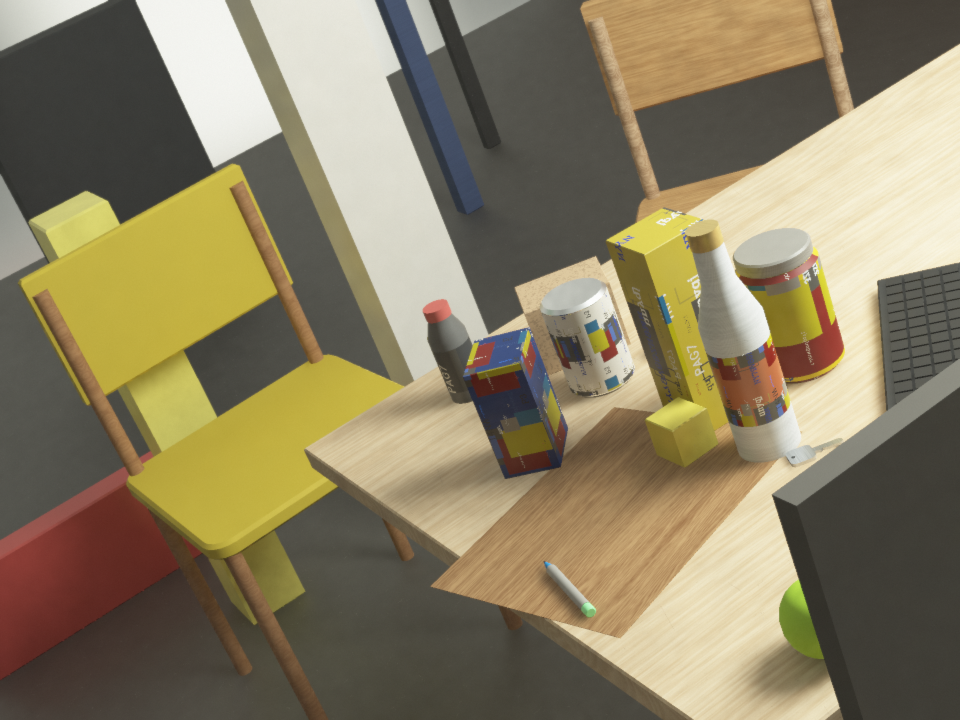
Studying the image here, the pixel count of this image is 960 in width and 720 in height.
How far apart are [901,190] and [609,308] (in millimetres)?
441

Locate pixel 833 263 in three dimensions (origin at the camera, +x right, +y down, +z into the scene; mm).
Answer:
(395, -108, 1658)

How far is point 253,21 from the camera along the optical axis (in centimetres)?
245.1

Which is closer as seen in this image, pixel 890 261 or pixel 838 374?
pixel 838 374

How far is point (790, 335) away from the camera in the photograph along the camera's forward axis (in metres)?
1.43

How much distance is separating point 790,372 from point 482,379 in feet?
0.99

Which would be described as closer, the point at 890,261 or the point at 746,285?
the point at 746,285

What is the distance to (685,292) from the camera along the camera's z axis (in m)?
1.38

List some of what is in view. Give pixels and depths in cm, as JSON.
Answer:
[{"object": "box", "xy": [516, 403], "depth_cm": 145.5}, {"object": "pen", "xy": [570, 590], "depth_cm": 128.6}]

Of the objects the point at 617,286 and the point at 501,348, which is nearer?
the point at 501,348

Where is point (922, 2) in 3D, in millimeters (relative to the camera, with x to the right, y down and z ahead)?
(1376, -1112, 4619)

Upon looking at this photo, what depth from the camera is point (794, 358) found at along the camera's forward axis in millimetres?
1447

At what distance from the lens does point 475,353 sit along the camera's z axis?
1483 millimetres

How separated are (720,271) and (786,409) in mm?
152

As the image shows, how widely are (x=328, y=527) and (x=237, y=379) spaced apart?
0.95 meters

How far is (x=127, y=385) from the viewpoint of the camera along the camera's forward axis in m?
2.64

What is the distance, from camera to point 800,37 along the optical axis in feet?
8.57

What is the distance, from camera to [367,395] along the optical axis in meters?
2.50
